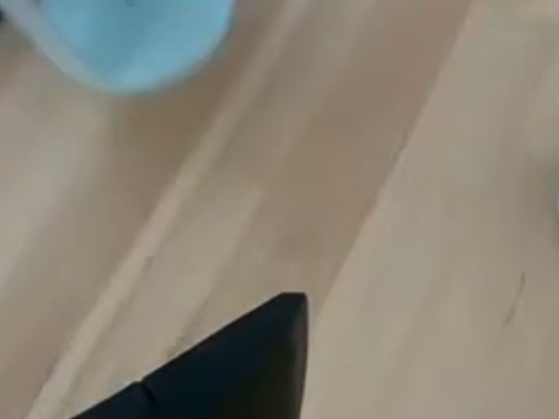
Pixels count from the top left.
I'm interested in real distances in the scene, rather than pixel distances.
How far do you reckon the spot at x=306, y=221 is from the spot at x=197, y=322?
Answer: 6.4 cm
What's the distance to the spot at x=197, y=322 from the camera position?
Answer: 32.0 cm
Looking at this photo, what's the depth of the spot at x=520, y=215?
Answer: 30.4 cm
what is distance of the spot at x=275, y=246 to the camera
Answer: 32.6 cm
